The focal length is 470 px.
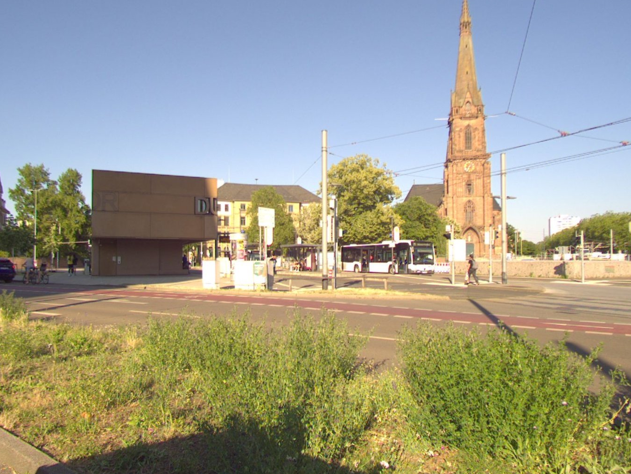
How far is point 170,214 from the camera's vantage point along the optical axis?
34772 mm

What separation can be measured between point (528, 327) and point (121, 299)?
13692 mm

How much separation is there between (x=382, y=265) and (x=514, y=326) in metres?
31.1

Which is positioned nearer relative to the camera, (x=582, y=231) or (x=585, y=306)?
(x=585, y=306)

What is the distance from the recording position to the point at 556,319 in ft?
39.3

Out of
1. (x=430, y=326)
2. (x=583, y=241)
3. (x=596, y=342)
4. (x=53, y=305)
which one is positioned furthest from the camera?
(x=583, y=241)

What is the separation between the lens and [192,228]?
35.4 meters

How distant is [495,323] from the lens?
11.2 metres

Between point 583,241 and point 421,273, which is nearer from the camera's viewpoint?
point 583,241

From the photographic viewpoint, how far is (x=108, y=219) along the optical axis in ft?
107

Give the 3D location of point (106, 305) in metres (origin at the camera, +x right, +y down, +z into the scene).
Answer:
(-6.95, 2.20, 15.10)

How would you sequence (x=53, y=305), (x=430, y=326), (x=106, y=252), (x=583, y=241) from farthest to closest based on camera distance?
(x=106, y=252), (x=583, y=241), (x=53, y=305), (x=430, y=326)

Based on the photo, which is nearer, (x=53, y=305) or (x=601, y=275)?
(x=53, y=305)

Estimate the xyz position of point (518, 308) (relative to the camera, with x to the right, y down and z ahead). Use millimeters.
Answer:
(6262, 2145, 14723)

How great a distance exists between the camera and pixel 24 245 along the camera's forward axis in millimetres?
48819

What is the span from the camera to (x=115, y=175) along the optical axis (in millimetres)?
33136

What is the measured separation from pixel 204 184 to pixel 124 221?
6534mm

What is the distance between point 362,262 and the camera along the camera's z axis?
1783 inches

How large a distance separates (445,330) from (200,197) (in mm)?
28749

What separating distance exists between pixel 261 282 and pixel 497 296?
981 cm

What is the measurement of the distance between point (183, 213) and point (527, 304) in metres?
26.0

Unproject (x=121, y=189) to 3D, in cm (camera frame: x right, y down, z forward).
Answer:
(-1417, -337, 3325)

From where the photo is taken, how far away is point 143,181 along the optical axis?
33989 mm
